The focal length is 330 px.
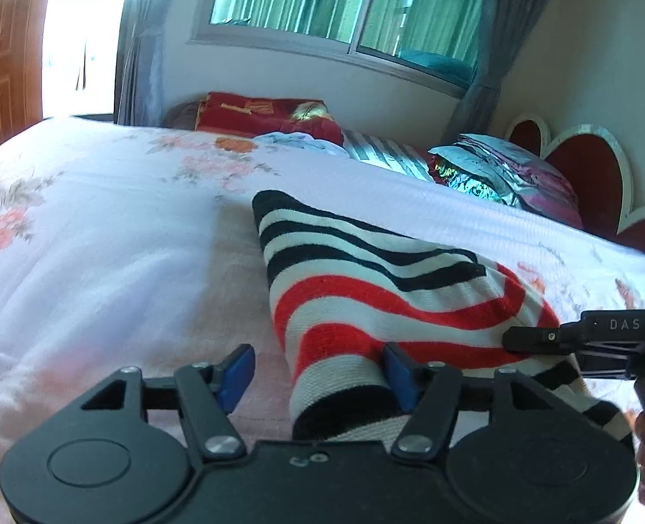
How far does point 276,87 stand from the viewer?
1520mm

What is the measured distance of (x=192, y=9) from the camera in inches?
47.15

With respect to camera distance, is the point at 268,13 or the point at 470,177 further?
the point at 268,13

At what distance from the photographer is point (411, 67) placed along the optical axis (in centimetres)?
157.3

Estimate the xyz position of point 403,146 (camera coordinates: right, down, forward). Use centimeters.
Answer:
(45.4, -64.6, 170.2)

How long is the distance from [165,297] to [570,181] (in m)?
1.856

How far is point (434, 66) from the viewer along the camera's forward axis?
71.22 inches

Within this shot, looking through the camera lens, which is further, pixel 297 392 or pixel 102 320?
pixel 102 320

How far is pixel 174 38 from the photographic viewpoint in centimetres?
124.3

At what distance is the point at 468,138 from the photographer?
52.85 inches

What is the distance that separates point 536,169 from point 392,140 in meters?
0.905

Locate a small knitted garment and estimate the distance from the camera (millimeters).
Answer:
[371,283], 185 millimeters

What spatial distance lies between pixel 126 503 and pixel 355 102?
1.858m

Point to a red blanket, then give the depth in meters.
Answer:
(266,117), 1.270 meters

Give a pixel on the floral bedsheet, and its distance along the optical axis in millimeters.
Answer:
(109,240), 218 millimeters

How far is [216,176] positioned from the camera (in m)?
0.340

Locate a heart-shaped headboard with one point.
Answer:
(590, 165)

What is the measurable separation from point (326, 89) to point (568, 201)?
1.302 m

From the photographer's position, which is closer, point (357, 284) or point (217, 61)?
point (357, 284)

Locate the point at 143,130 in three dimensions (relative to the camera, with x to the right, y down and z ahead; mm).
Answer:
(-254, -190, 387)

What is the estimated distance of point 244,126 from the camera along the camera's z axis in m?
1.130
